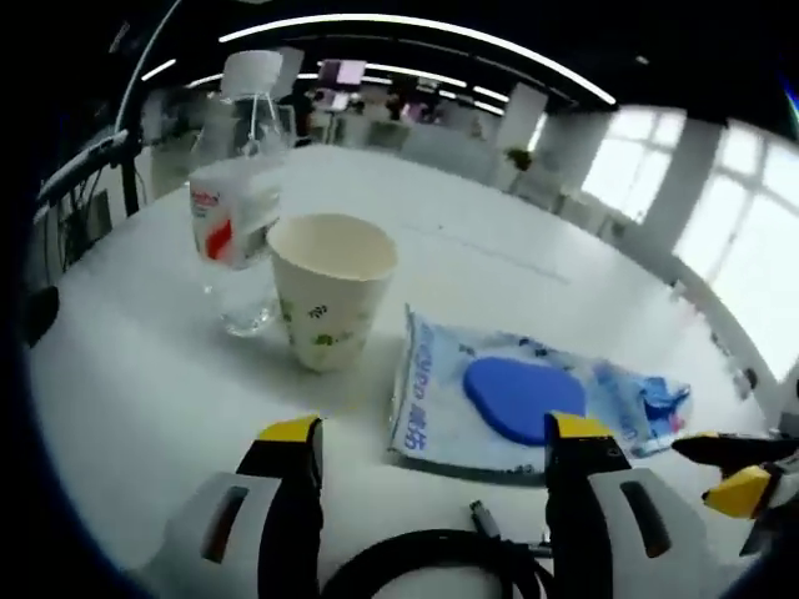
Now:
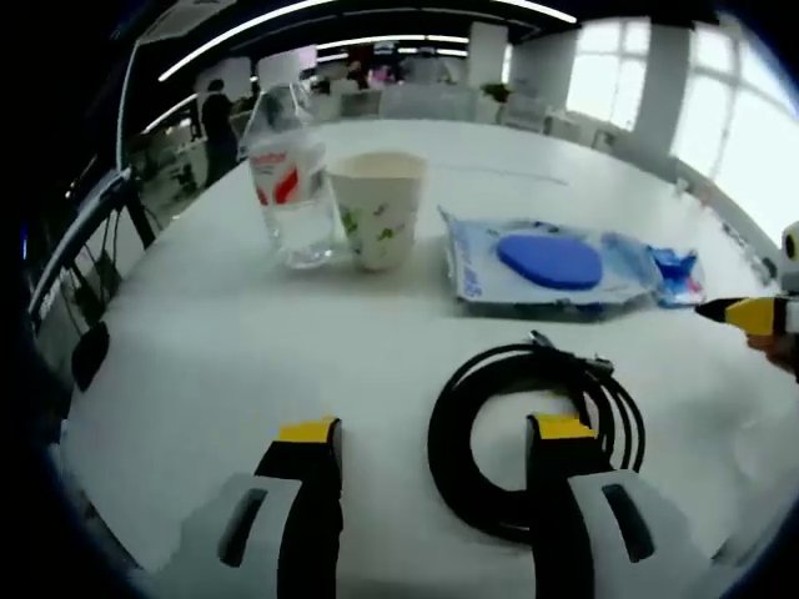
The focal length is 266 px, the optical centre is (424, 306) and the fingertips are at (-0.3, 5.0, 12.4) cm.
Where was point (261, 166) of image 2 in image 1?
[196, 204]
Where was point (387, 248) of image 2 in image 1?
[326, 353]
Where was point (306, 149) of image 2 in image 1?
[246, 196]
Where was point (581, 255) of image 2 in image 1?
[563, 394]
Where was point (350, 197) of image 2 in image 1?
[284, 284]
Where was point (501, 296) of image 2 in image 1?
[448, 452]
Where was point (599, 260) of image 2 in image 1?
[584, 400]
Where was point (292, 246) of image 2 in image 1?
[225, 307]
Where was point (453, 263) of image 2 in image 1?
[401, 397]
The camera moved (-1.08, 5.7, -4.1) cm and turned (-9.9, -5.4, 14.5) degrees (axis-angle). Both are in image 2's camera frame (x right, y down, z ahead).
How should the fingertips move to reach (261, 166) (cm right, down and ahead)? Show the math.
Match in image 1: (196, 204)
Lens distortion: too large to triangulate
Estimated depth ~ 13.8 cm
Right of the camera ~ -11.2 cm
Down from the camera ~ -9.7 cm
Offset = (right, down, depth) - fingertips = (-11.2, -9.7, 13.8) - (-0.3, 5.0, 12.4) = (-10.9, -14.7, 1.4) cm
If I closed now, would that point be between the fingertips? no
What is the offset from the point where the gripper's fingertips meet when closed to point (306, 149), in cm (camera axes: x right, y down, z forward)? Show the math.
Match in image 1: (246, 196)
Lens distortion: too large to triangulate
Estimated depth ~ 14.4 cm
Right of the camera ~ -8.0 cm
Down from the camera ~ -10.7 cm
Offset = (right, down, depth) - fingertips = (-8.0, -10.7, 14.4) - (-0.3, 5.0, 12.4) = (-7.7, -15.7, 2.0) cm
If I closed now, would that point be between the fingertips? no
